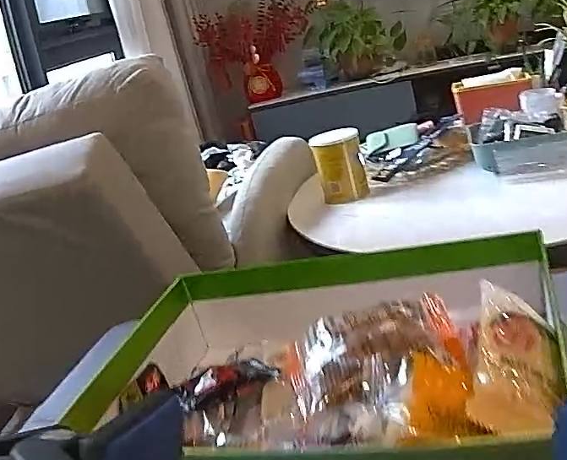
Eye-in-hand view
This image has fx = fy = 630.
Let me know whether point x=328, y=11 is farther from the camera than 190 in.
no

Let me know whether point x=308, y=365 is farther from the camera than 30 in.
no

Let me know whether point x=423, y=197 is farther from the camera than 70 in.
no

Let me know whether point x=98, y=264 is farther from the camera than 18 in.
yes

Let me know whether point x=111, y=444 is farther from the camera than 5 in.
no

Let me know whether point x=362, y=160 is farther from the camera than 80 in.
no

